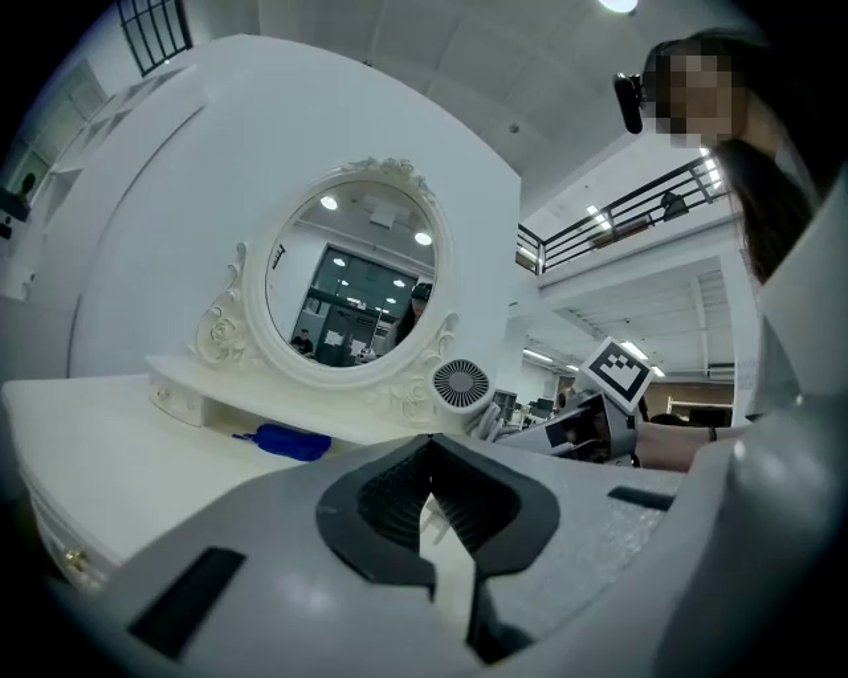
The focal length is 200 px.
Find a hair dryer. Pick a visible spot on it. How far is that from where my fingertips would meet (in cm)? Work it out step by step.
Where the fingertips would meet: pixel (439, 429), depth ~ 11.0 cm
Hair dryer: pixel (459, 386), depth ~ 19.4 cm
Forward = object depth - fingertip depth = 19.4 - 11.0 = 8.4 cm
Right of the fingertips ~ 2.5 cm
Down from the fingertips ~ -0.5 cm
Distance = sqrt(forward**2 + right**2 + down**2) = sqrt(8.4**2 + 2.5**2 + (-0.5)**2) = 8.8 cm
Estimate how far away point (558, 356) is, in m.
4.764
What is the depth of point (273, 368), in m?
0.391
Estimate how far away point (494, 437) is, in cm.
17.0
